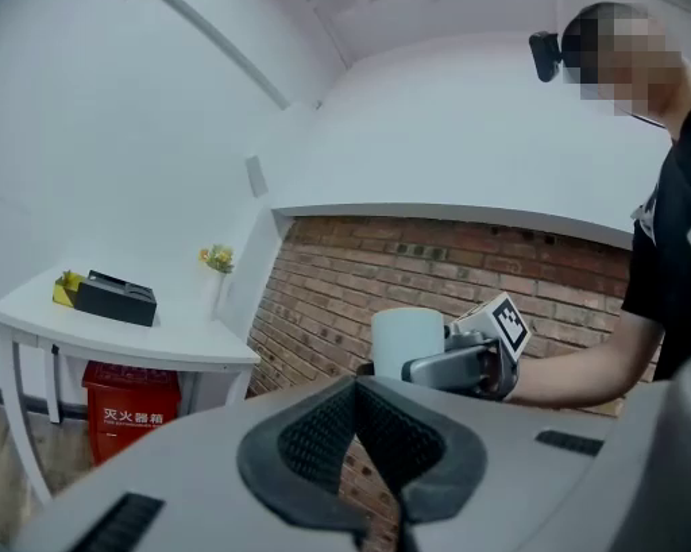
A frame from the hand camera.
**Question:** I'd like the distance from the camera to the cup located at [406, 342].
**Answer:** ~17.2 cm

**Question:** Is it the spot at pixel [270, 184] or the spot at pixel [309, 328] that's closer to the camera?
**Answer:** the spot at pixel [309, 328]

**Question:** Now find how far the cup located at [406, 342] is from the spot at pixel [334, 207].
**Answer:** ~78.0 cm

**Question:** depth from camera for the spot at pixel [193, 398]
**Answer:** ~91.6 cm

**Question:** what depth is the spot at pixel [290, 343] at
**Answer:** ~90.4 cm

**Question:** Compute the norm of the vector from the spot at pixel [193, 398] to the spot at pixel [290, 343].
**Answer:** ~74.0 cm

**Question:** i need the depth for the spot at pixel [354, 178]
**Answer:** ~81.2 cm

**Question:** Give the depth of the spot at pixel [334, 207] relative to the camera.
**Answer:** ~85.7 cm

